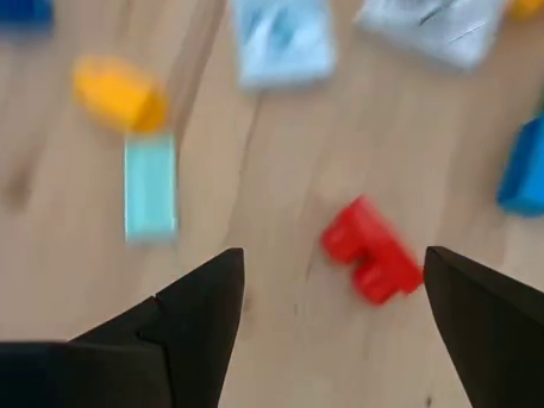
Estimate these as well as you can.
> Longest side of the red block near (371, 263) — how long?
63 mm
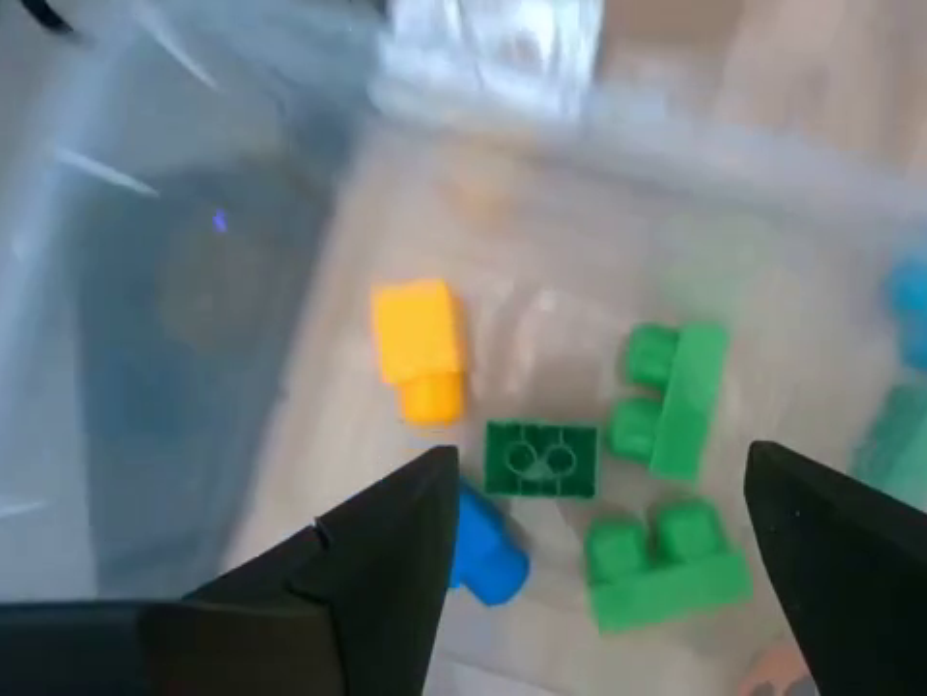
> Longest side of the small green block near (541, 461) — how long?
44 mm
